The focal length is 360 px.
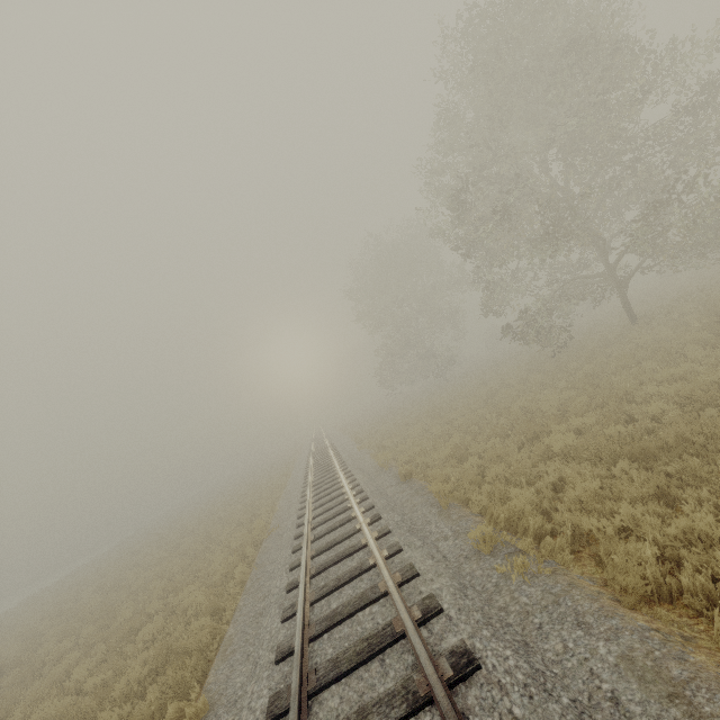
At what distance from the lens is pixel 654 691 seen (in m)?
2.91

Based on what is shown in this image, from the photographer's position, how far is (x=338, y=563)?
768 centimetres

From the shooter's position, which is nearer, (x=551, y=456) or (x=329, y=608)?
(x=329, y=608)

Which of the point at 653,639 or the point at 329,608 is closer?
the point at 653,639

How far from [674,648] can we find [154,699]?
832cm

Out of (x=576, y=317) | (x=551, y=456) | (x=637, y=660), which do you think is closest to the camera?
(x=637, y=660)

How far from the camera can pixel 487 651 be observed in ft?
12.5

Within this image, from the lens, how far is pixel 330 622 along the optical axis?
561cm

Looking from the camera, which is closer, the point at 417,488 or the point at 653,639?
the point at 653,639

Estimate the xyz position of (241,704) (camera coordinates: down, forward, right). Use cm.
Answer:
(489, 511, -168)

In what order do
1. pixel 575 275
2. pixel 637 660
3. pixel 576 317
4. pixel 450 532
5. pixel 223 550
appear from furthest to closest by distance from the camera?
1. pixel 576 317
2. pixel 575 275
3. pixel 223 550
4. pixel 450 532
5. pixel 637 660

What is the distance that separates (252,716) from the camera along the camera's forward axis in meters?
4.59

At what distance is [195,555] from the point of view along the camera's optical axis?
1730 centimetres

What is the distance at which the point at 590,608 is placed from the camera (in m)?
3.94

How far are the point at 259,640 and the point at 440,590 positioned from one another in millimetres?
3685

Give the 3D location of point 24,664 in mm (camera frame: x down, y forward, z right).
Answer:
(10883, 12875, -12010)

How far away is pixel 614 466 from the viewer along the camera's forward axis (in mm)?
7199

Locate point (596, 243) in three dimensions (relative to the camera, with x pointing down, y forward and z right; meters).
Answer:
(-6.24, 19.28, 12.68)

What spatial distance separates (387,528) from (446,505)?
1415 mm

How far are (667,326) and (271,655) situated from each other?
18175mm

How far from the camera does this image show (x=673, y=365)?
36.3 ft

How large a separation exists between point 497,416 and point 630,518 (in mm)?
9479
